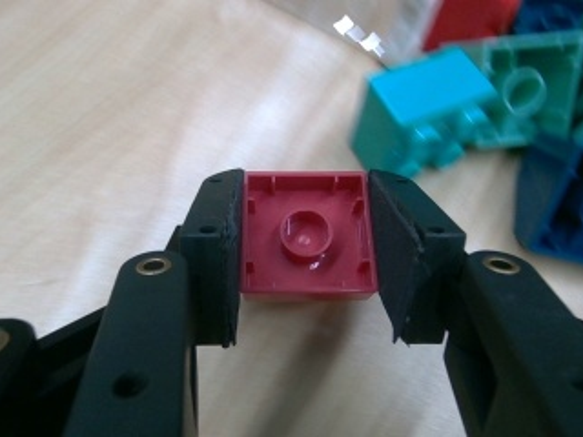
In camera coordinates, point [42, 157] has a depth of 13.6 centimeters.
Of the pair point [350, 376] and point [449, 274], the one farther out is point [350, 376].
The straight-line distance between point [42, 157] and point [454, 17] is 15.6 centimeters.
